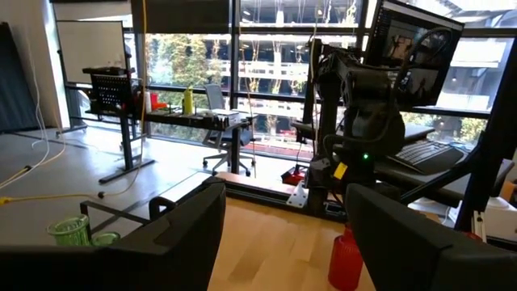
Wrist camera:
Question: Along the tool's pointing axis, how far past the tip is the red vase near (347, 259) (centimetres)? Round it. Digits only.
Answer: 29

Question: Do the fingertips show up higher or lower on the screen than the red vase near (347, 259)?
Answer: higher

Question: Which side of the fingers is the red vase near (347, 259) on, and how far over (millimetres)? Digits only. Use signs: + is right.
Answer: 150

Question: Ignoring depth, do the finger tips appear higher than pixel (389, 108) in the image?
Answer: no

